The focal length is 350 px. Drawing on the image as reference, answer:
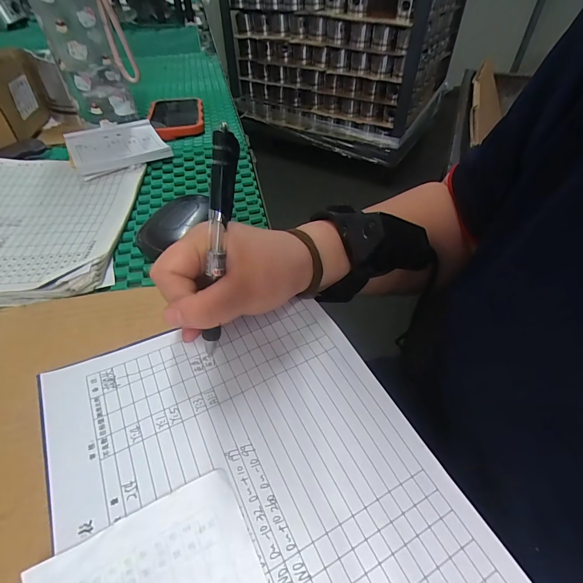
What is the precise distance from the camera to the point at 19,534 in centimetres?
17.8

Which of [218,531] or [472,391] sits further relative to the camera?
[472,391]

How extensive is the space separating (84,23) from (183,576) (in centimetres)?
52.0

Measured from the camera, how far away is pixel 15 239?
1.094 feet

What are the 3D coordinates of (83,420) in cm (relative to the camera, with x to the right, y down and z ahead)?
(-12.3, 7.7, 20.7)

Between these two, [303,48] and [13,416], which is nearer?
[13,416]

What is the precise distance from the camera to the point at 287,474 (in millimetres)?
188

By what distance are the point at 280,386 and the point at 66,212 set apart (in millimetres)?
301

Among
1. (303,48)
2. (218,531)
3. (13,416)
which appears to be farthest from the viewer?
(303,48)

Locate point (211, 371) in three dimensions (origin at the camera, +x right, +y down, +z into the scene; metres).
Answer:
(-0.053, 0.053, 0.230)

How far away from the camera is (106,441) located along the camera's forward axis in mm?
200

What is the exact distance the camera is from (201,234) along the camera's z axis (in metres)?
0.214

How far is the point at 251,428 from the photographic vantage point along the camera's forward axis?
20.3 cm

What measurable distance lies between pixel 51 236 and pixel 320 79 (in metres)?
2.298

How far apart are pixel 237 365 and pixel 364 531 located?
11.6 centimetres

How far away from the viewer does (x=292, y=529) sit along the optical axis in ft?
0.560

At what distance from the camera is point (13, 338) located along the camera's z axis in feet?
0.846

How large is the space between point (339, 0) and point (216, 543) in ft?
8.768

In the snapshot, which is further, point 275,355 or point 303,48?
point 303,48

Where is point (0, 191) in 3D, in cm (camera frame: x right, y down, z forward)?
(-31.8, -10.9, 38.1)

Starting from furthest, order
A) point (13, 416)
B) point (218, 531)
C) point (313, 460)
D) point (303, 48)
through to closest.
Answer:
point (303, 48), point (13, 416), point (313, 460), point (218, 531)

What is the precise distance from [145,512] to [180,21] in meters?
1.572

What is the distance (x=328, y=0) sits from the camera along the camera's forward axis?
6.984 ft
